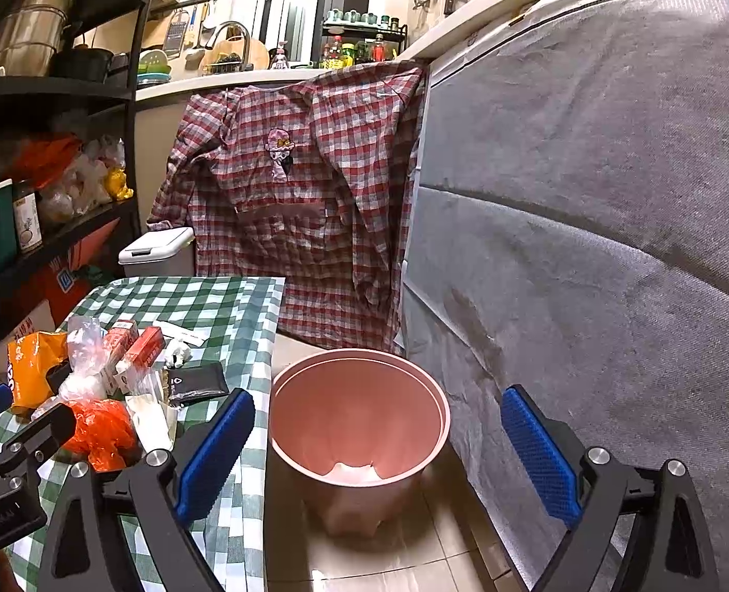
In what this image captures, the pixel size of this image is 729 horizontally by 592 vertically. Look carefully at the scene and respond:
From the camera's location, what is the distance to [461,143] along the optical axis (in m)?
0.395

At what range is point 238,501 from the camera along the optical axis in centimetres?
22.8

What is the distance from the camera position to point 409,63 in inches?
20.82

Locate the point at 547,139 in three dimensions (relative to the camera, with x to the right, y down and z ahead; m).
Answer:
(0.160, -0.141, 0.224)

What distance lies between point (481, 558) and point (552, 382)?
0.416m

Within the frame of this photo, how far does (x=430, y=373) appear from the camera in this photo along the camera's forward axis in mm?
503

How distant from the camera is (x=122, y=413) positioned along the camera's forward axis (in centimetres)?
24.3

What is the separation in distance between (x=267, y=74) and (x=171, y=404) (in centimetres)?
90.3

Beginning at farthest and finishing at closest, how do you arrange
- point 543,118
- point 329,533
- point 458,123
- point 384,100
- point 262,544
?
point 384,100 → point 329,533 → point 458,123 → point 543,118 → point 262,544

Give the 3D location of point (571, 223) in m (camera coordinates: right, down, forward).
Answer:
(0.164, -0.059, 0.209)

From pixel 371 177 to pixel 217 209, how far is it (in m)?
0.559

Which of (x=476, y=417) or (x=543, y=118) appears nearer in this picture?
(x=543, y=118)

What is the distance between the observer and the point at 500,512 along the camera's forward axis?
269 mm

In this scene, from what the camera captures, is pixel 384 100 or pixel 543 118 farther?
pixel 384 100

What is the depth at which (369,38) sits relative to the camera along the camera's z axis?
111.6 centimetres

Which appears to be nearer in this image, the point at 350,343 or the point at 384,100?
the point at 384,100

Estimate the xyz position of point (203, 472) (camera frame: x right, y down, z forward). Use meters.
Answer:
(-0.045, 0.048, 0.070)

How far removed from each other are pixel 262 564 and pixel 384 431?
0.383 meters

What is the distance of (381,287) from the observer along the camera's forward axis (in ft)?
2.401

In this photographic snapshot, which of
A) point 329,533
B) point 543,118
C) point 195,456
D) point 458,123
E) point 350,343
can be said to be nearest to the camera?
point 195,456

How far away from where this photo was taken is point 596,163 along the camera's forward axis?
173 millimetres

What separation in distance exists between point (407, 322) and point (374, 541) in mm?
421

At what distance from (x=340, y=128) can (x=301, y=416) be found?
59.3 centimetres
